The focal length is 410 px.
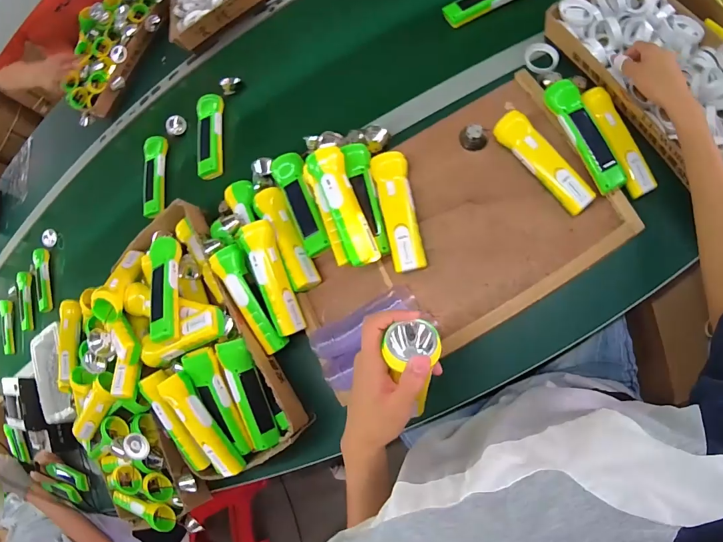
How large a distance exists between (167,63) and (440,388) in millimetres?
959

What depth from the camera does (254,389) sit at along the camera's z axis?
21.51 inches

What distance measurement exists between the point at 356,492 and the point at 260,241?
35.1cm

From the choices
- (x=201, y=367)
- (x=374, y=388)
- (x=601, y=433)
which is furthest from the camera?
(x=201, y=367)

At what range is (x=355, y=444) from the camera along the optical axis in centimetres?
38.7

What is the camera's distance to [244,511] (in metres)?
1.198

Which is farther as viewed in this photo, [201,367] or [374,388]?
[201,367]

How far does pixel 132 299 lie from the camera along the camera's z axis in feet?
1.842

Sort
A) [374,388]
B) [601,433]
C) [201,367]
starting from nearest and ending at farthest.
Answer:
[601,433] → [374,388] → [201,367]

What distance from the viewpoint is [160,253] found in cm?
56.5

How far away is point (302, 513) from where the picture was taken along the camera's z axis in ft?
3.535

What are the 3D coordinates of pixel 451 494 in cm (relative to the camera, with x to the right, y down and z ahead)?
(6.3, 17.0, 27.2)

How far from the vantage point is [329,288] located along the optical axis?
598 mm

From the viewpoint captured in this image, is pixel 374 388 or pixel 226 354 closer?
pixel 374 388

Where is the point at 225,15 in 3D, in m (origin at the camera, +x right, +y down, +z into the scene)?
(-0.310, -0.537, 0.731)

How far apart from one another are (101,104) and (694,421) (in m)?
1.211

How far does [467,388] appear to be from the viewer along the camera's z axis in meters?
0.577

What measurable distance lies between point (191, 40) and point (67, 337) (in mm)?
666

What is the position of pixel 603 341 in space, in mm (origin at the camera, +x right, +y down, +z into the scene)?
(390, 127, 585)

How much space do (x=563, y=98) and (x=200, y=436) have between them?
26.70 inches

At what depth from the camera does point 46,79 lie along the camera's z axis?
71.9 centimetres

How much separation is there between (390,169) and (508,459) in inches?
15.64
